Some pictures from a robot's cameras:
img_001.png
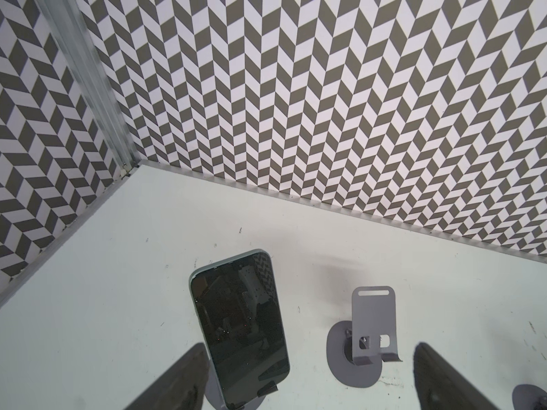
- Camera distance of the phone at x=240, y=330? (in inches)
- 8.6 in.
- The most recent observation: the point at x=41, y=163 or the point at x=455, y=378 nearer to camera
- The point at x=455, y=378.
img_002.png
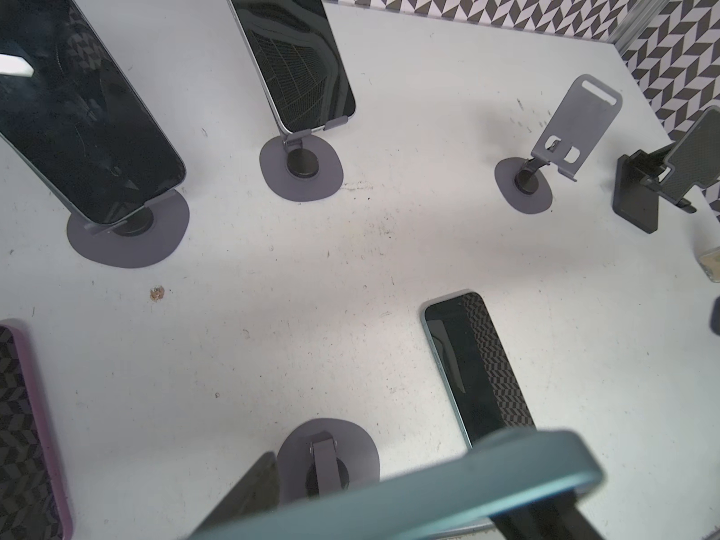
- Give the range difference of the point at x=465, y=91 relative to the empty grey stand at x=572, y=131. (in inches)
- 5.1 in.
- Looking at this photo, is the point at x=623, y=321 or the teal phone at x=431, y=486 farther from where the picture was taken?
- The point at x=623, y=321.
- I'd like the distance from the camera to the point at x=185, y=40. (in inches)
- 15.0 in.
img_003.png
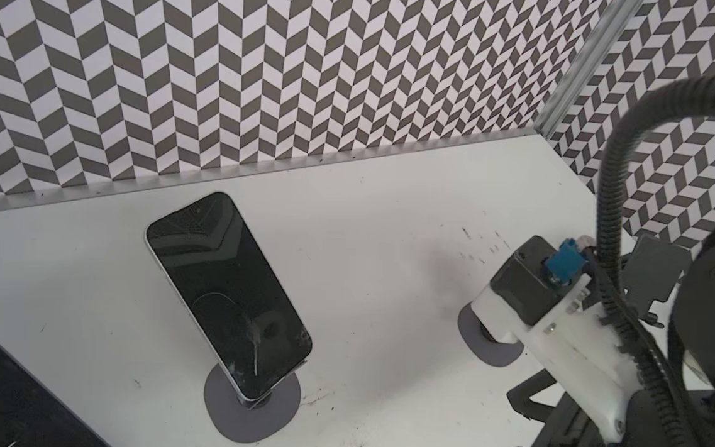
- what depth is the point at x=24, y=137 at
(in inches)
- 17.5 in.
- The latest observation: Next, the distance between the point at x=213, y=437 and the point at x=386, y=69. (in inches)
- 18.5 in.
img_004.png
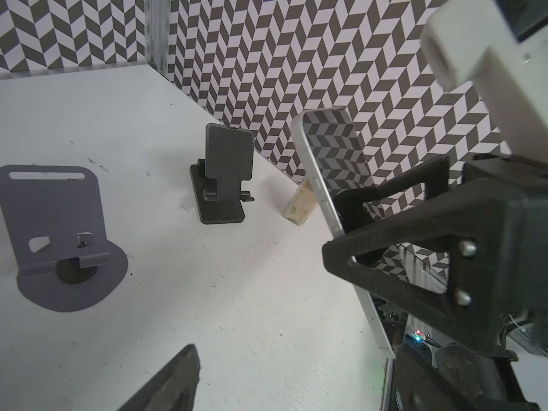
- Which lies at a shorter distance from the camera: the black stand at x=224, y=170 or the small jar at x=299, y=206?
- The black stand.
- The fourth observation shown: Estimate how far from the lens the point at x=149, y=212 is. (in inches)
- 13.5 in.
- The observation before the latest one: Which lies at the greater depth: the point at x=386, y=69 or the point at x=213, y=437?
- The point at x=386, y=69.
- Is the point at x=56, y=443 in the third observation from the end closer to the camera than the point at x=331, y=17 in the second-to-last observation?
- Yes.
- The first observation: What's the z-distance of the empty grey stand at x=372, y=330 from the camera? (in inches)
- 10.0 in.
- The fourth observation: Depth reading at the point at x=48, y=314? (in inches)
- 9.3 in.
